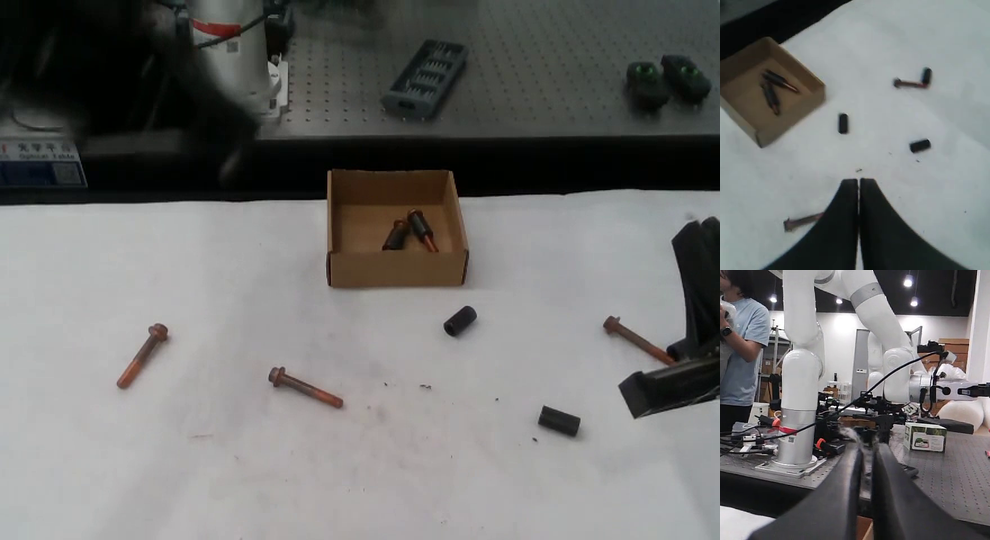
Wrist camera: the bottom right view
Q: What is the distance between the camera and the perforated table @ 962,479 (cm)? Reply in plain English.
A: Its depth is about 79.0 cm.
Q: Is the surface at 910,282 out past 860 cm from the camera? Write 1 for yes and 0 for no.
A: 0
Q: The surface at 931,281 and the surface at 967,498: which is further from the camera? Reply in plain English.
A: The surface at 931,281.
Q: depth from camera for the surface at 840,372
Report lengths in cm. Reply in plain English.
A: Depth: 569.5 cm.
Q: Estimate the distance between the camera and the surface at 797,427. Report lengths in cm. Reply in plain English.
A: The surface at 797,427 sits about 74.5 cm away.
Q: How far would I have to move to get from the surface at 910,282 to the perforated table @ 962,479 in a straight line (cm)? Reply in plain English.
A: It comes to 524.8 cm.
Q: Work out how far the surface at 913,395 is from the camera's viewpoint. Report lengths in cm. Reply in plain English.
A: The surface at 913,395 sits about 73.7 cm away.
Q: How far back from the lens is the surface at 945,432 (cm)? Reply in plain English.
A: 110.9 cm.
